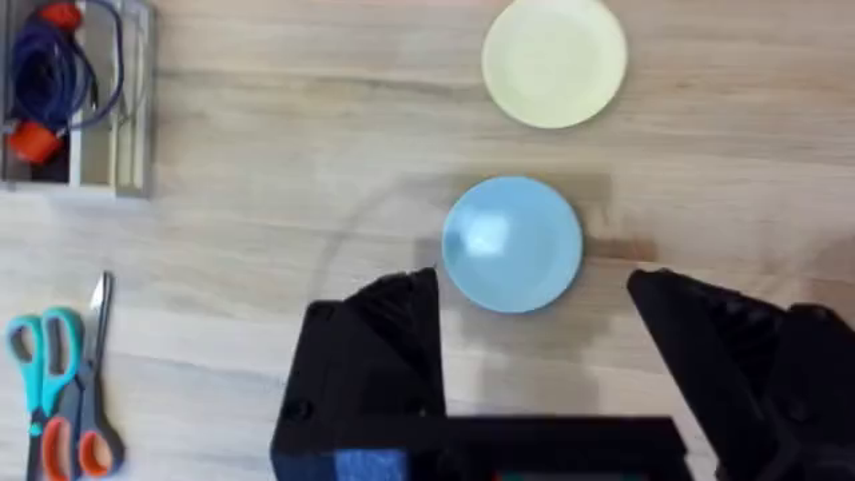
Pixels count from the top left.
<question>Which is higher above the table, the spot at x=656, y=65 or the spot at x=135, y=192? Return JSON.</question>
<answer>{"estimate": "spot at x=135, y=192"}</answer>
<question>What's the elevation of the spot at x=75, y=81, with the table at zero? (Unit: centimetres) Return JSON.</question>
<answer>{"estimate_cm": 4.9}</answer>
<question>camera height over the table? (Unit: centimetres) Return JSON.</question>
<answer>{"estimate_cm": 42.4}</answer>
